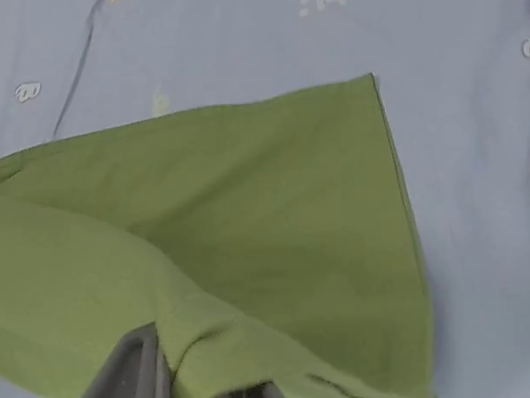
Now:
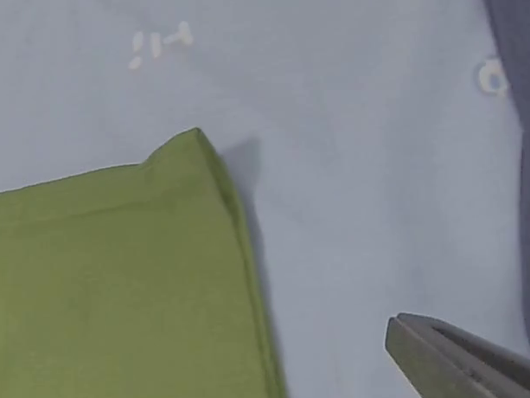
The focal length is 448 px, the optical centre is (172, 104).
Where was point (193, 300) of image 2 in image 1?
[355, 150]
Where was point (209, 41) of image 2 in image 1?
[357, 5]
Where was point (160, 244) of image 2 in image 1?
[333, 120]
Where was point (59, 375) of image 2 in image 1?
[266, 194]
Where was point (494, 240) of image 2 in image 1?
[522, 132]
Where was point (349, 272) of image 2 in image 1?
[443, 141]
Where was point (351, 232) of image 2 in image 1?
[445, 121]
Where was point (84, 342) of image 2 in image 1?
[283, 174]
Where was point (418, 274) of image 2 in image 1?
[480, 144]
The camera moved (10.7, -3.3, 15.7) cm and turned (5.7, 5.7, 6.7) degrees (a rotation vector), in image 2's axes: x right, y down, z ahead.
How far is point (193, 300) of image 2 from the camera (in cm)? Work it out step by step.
Same point in image 1: (355, 150)
Lens distortion: too large to triangulate
Depth by eye ≈ 19.4 cm
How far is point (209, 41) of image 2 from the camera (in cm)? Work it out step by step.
Same point in image 1: (357, 5)
Lens distortion: too large to triangulate
Depth by eye ≈ 29.2 cm
